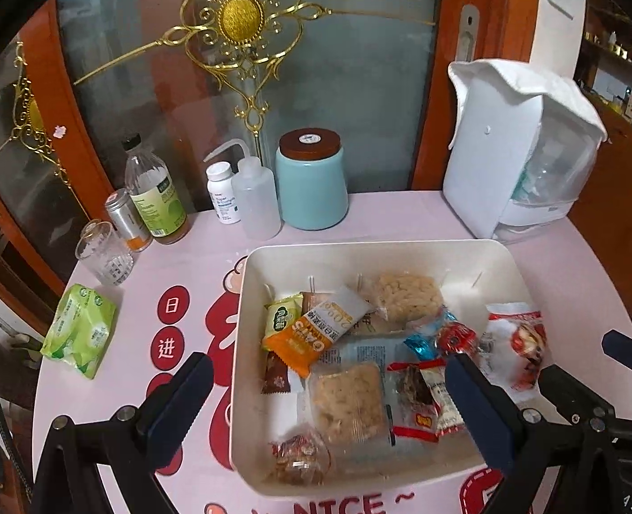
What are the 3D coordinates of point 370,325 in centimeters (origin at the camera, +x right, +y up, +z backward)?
(6.4, -7.9, -31.2)

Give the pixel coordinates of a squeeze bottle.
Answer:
(256, 198)

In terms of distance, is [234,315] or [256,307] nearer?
[256,307]

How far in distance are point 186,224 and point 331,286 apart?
0.285 metres

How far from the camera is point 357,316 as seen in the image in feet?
0.975

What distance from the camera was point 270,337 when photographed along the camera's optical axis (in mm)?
263

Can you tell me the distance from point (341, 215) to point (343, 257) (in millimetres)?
142

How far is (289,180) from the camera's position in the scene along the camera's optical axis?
1.242ft

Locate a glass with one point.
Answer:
(104, 254)

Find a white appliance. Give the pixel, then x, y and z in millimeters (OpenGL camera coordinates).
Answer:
[521,153], at (256, 138, -261)

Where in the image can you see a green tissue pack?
[79,332]

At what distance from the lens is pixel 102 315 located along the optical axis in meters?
0.313

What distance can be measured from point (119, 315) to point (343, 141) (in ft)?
1.573

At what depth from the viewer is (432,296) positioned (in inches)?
12.44

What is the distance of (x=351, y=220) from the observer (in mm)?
456

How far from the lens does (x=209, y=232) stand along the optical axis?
17.84 inches

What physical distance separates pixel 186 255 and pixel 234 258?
89 millimetres

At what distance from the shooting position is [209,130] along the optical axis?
1.353 feet

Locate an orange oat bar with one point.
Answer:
(310, 337)

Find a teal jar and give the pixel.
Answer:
(312, 180)

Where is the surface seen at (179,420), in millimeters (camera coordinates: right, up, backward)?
(-47, -54, -74)

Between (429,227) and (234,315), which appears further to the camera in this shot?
(429,227)

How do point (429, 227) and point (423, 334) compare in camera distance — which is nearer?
point (423, 334)
